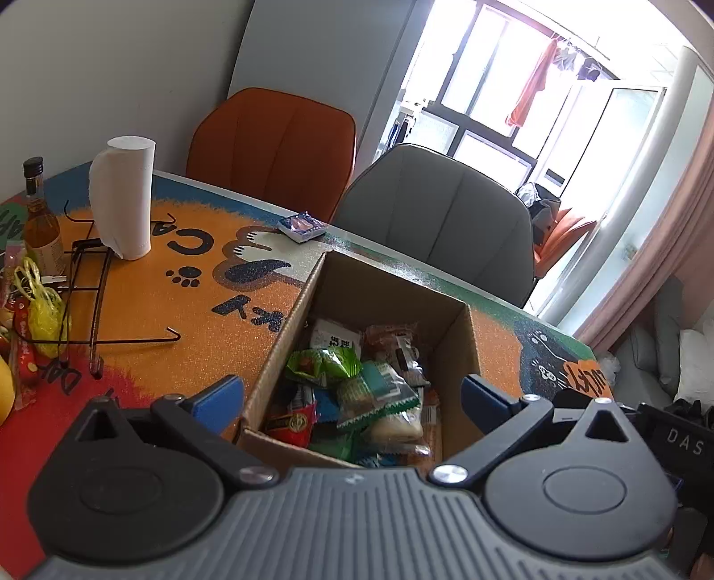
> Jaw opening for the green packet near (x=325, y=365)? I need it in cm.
3.0 centimeters.
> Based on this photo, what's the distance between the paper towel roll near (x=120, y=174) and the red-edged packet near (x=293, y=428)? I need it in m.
0.312 meters.
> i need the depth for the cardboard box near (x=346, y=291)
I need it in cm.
33.3 centimeters.
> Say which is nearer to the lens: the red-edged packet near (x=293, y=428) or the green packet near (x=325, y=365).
The red-edged packet.
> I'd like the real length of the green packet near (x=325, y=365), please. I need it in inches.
2.3 inches.
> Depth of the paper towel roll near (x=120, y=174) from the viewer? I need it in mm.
274 millimeters.
